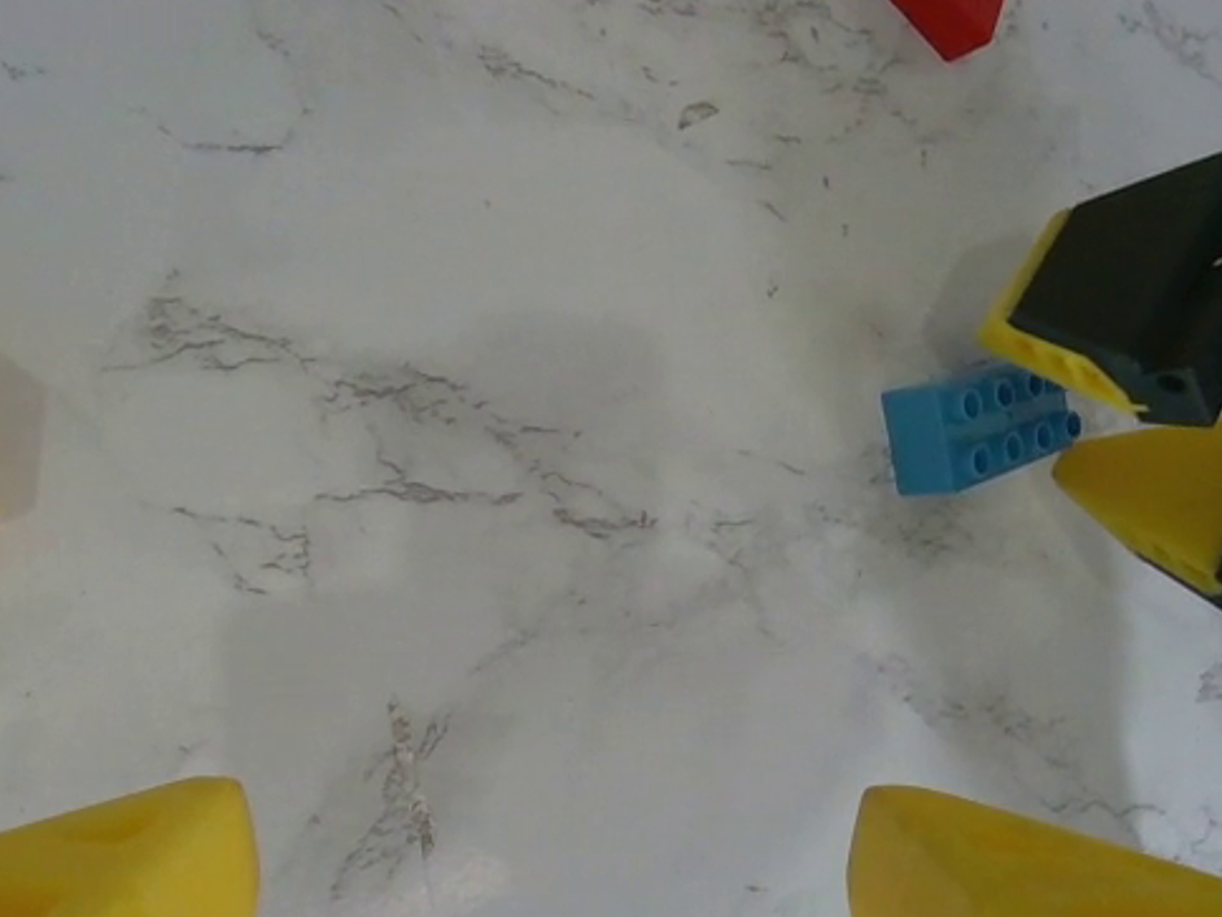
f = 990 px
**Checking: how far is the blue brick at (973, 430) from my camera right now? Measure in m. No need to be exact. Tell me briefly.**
The blue brick at (973, 430) lies at roughly 0.28 m from the camera.

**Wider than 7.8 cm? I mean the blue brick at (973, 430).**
no

